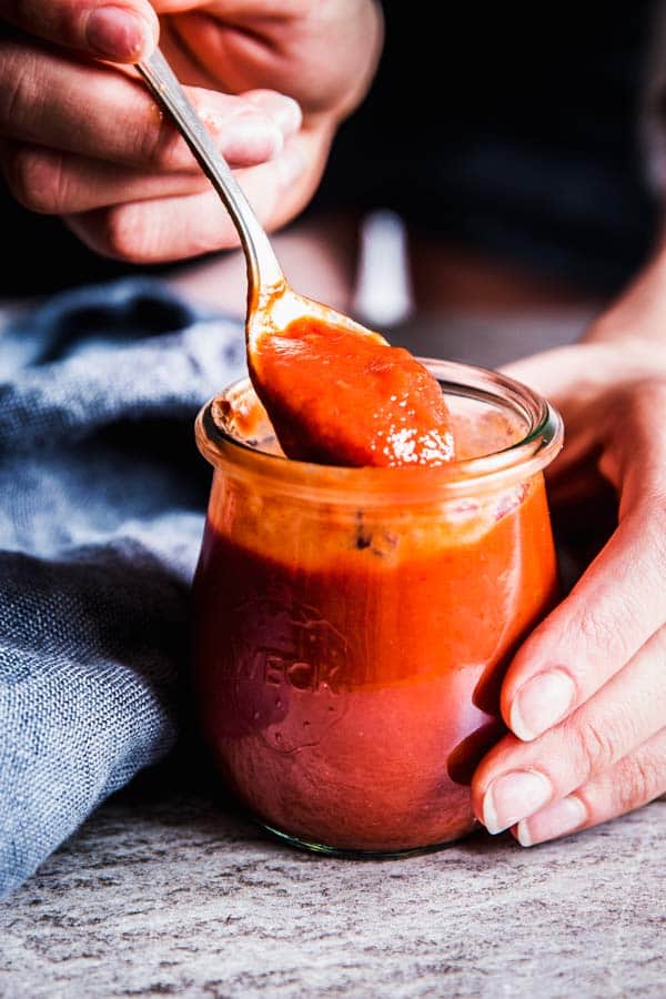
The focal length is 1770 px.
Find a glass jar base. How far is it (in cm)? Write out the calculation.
Location: (363, 853)
Opposite edges: (256, 824), (478, 830)
Apparent size = √((478 - 256)² + (830 - 824)²) = 222 px
True size ≈ 4.3 cm
Distance = focal length · true size / apparent size = 1770 · 4.3 / 222 = 34.3 cm
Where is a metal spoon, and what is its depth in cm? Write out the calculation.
Location: (250, 231)
Opposite edges: (150, 56), (379, 342)
Apparent size = √((379 - 150)² + (342 - 56)²) = 366 px
True size ≈ 7.4 cm
Distance = focal length · true size / apparent size = 1770 · 7.4 / 366 = 35.8 cm
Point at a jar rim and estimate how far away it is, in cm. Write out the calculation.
Location: (412, 476)
Opposite edges: (209, 460), (562, 433)
Apparent size = √((562 - 209)² + (460 - 433)²) = 354 px
True size ≈ 6.5 cm
Distance = focal length · true size / apparent size = 1770 · 6.5 / 354 = 32.5 cm
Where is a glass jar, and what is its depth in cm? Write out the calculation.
Location: (370, 615)
Opposite edges: (296, 845), (446, 362)
Apparent size = √((446 - 296)² + (845 - 362)²) = 506 px
True size ≈ 9.4 cm
Distance = focal length · true size / apparent size = 1770 · 9.4 / 506 = 32.9 cm
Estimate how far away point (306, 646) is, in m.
0.325
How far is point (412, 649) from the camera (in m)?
0.322
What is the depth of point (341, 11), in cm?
44.0
